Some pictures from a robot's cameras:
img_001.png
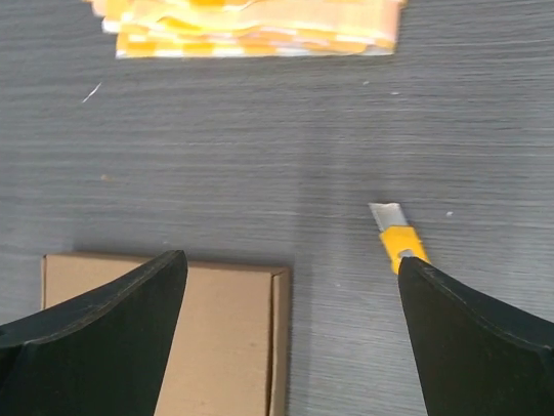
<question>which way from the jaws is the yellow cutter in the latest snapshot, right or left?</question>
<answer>right</answer>
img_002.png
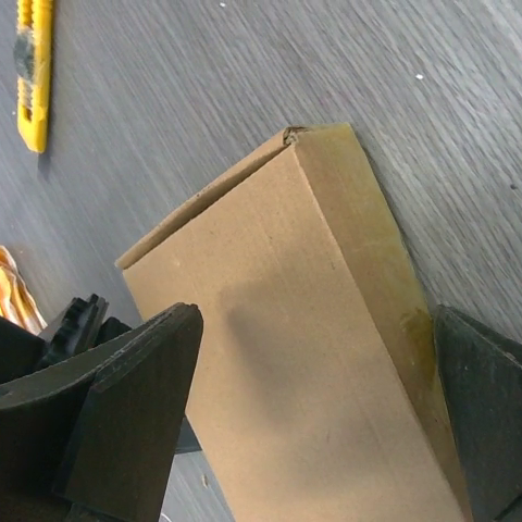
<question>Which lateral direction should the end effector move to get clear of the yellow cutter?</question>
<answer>right</answer>
